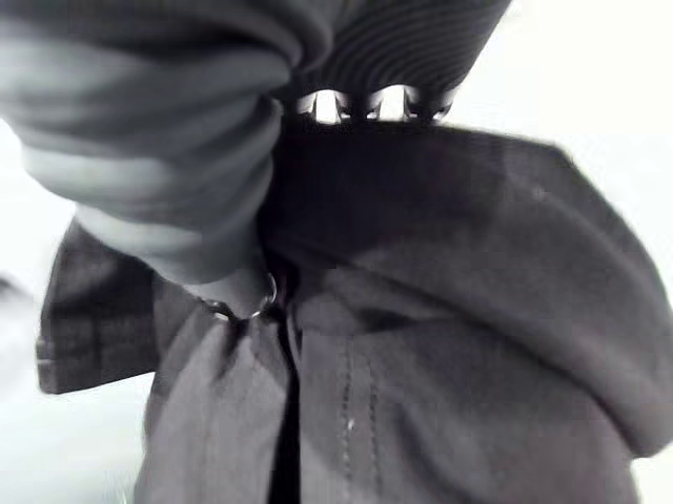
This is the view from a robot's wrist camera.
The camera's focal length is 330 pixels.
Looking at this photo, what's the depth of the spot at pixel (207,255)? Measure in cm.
7.1 cm, roughly.
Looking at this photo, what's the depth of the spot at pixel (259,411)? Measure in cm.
7.8 cm, roughly.
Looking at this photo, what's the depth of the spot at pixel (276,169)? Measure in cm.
10.1 cm, roughly.
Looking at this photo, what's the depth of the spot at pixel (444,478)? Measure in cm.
6.3 cm, roughly.
